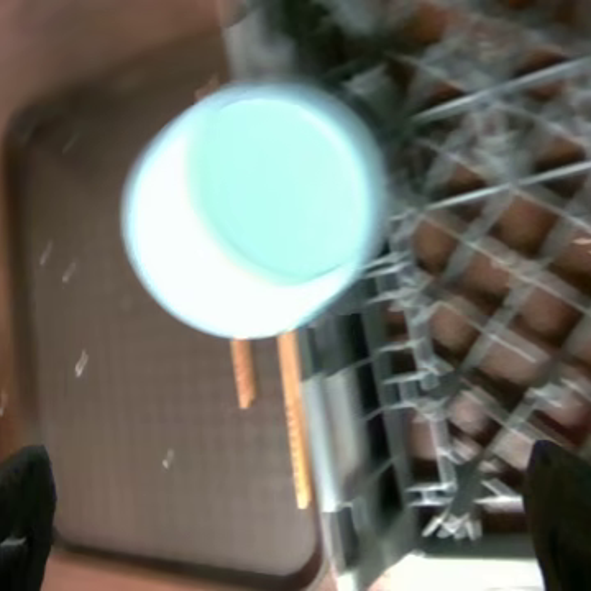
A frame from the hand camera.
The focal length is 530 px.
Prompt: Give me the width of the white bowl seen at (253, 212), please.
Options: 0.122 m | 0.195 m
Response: 0.122 m

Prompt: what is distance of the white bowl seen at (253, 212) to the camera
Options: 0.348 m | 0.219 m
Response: 0.219 m

